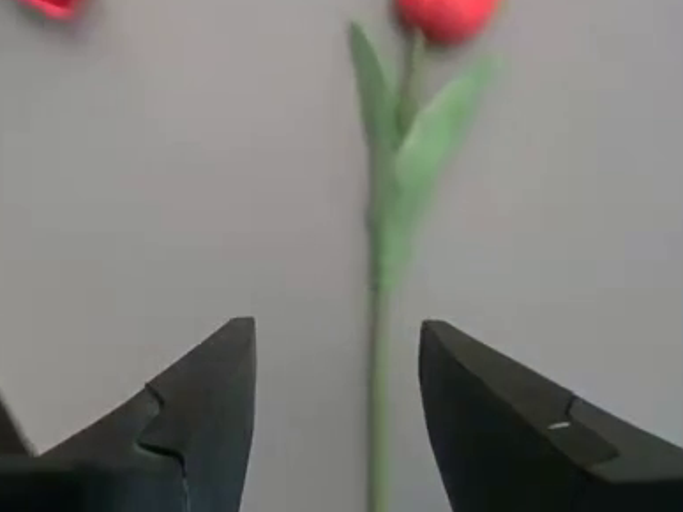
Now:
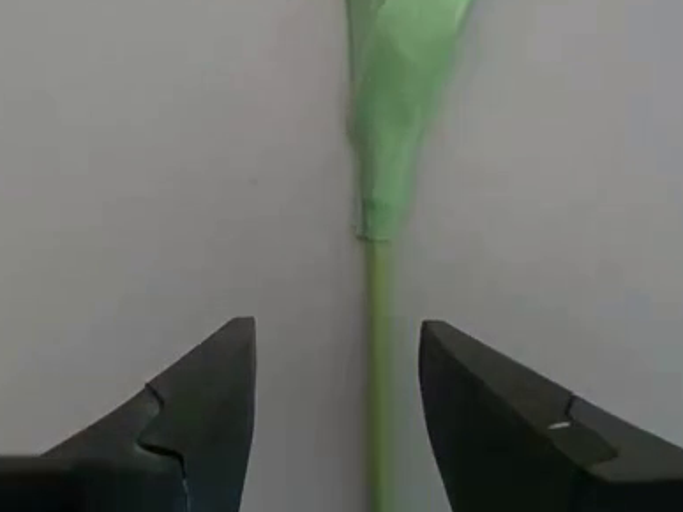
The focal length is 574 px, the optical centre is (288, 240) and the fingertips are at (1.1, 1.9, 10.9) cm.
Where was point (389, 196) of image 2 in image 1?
[391, 263]
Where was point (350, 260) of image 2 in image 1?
[360, 303]
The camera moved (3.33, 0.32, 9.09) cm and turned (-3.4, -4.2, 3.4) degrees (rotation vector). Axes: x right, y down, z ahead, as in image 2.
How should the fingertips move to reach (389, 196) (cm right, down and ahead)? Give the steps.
Same point in image 1: (391, 263)
Lens distortion: small
Without the rotation = (391, 263) rotated by (3.4, 4.2, -3.4) degrees = (435, 222)
Disparity in x = 435 - 389 = 46 px
Pixels from centre = 435 - 288 = 147 px
Depth = (focal length * move right - pixels from centre * move ahead) / disparity = (574 * 3.33 - 147 * 9.09) / 46 = (1911.42 - 1336.23) / 46 = 575.19 / 46 = 12.5 cm
Right of the camera = (x - centre x) * depth / focal length = (389 - 288) * 12.5 / 574 = 2.2 cm
Down from the camera = (y - centre y) * depth / focal length = (196 - 240) * 12.5 / 574 = -1.0 cm
Offset = (right, down, depth) - fingertips = (2.2, -1.0, 12.5) - (1.1, 1.9, 10.9) = (1.1, -2.9, 1.6) cm
If I closed now, would that point be between the fingertips? no
